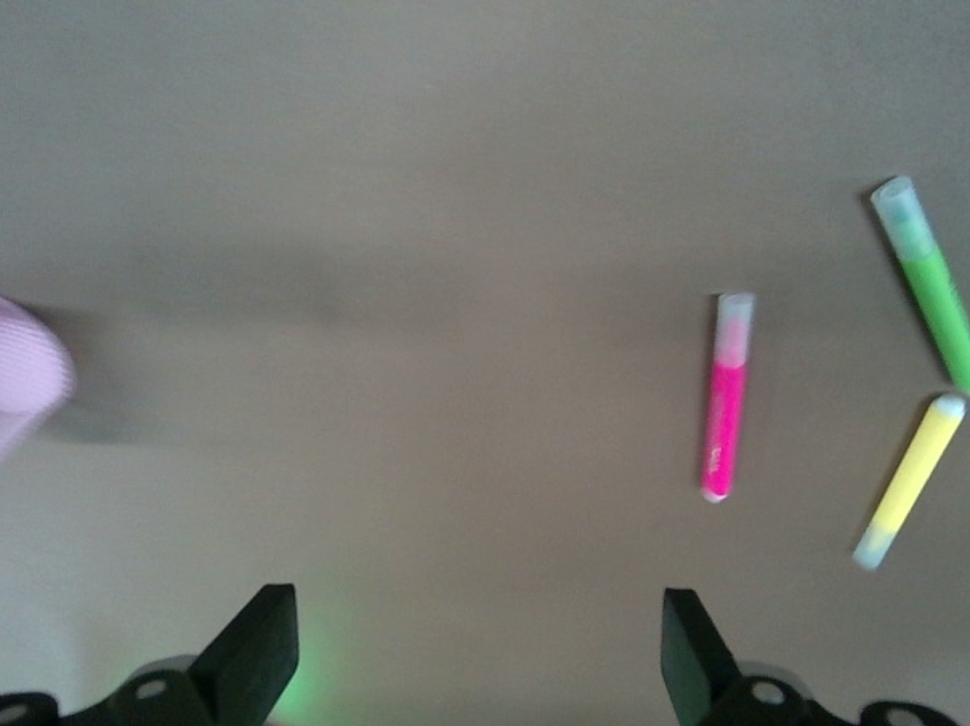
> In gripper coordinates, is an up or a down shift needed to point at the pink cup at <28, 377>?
up
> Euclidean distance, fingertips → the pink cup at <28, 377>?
approx 29.9 cm
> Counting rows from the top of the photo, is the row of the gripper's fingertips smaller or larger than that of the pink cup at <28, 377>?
larger
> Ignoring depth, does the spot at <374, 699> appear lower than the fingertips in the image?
yes
